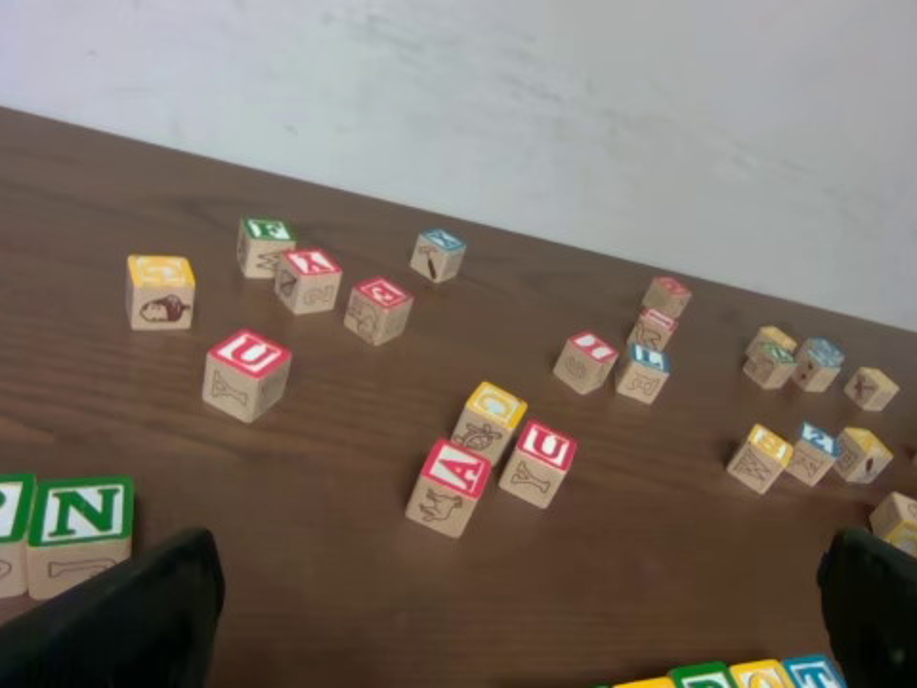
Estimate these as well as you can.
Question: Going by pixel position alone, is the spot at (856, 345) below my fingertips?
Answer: No.

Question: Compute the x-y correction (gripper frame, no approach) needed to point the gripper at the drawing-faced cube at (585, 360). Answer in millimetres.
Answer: Right: 49 millimetres / down: 130 millimetres.

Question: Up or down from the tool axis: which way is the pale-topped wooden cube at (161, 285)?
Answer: Down.

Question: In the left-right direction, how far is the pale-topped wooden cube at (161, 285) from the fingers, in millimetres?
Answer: Left: 192 millimetres.

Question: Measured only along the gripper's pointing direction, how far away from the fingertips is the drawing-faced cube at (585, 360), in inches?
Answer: 12.5 inches.

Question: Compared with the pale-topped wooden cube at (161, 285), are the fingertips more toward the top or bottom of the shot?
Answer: Bottom.

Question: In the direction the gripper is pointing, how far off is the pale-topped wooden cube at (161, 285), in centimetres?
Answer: 24.2 centimetres.

